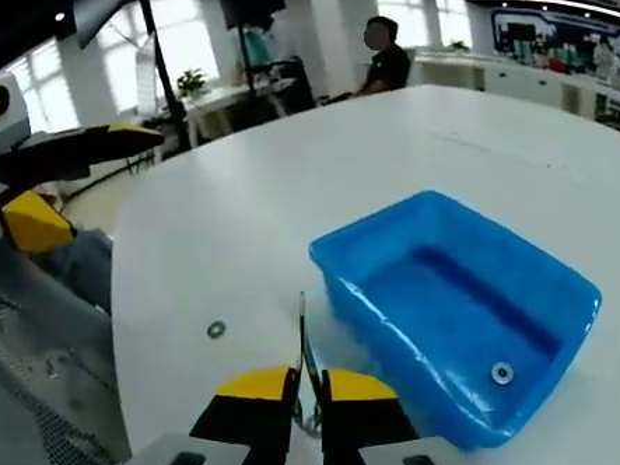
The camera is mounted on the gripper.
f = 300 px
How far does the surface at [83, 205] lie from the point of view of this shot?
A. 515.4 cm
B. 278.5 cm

B

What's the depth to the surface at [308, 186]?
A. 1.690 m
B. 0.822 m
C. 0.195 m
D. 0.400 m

D

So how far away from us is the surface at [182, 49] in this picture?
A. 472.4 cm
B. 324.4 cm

B

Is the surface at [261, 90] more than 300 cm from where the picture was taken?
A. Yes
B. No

B

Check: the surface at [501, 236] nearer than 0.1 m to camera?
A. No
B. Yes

A

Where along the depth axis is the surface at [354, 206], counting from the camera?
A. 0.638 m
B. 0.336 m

B

